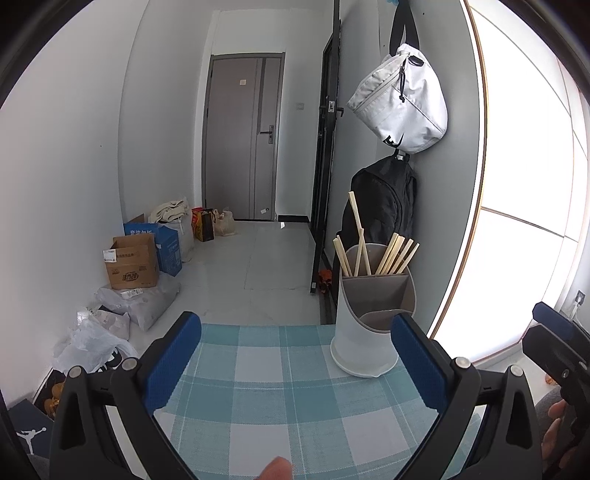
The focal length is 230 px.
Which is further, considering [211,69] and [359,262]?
[211,69]

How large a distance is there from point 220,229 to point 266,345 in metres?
1.790

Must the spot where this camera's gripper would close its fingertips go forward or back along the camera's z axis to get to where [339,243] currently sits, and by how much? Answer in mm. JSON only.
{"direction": "forward", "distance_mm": 154}

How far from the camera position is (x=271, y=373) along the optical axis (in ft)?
0.995

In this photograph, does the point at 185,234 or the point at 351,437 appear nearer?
the point at 351,437

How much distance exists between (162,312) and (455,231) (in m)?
1.185

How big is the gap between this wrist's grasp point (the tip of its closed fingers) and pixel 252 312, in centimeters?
100.2

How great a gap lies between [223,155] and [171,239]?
1.443 metres

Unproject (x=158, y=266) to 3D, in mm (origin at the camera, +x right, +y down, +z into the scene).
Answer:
(-735, 77, 1070)

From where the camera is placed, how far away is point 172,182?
1732 mm

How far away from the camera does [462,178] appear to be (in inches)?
13.90

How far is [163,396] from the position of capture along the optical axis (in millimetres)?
63

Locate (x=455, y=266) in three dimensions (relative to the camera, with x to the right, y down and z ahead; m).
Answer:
(0.339, 0.031, 0.390)

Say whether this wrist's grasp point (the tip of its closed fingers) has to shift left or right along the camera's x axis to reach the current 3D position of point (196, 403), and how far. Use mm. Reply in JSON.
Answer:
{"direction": "left", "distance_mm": 130}

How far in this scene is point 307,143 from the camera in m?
2.259

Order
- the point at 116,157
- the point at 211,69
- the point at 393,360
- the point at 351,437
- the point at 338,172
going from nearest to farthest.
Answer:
the point at 351,437 < the point at 393,360 < the point at 116,157 < the point at 338,172 < the point at 211,69

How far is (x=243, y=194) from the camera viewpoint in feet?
8.120

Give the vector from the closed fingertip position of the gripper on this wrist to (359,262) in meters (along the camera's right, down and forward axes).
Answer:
(0.087, -0.020, 0.168)

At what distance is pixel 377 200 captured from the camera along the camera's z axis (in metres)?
0.504

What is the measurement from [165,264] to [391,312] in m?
1.244

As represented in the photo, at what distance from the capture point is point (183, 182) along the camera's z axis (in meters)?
1.997

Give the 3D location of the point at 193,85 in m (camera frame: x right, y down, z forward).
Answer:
(-1.038, -1.702, 1.680)

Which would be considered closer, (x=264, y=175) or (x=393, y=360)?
(x=393, y=360)

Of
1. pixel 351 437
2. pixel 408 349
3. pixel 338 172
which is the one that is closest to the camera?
pixel 408 349

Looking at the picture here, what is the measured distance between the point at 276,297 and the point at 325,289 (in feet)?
0.897

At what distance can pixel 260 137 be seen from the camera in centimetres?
222.3

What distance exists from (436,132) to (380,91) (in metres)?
0.154
